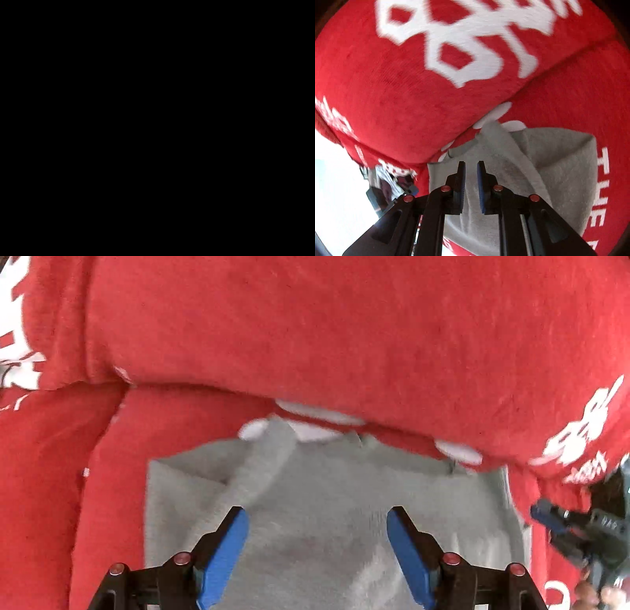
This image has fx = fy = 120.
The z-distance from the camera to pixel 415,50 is 2.9 inches.
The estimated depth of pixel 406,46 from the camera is 2.7 inches.
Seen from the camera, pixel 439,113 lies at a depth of 5.9 inches.
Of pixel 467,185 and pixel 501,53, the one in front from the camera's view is pixel 501,53.
